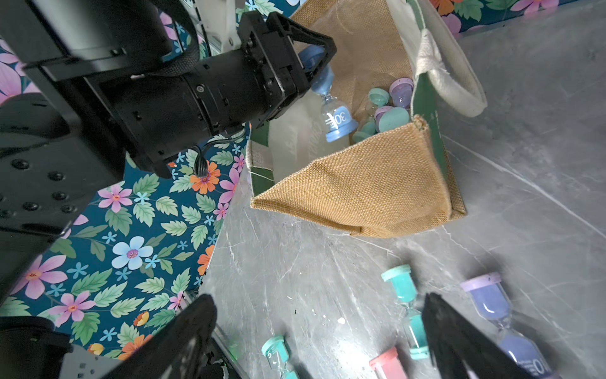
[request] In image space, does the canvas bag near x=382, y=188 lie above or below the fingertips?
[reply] Above
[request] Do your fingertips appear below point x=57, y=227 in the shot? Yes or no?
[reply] Yes
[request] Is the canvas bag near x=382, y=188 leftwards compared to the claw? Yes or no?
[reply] No
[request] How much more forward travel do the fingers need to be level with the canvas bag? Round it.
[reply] 5 inches
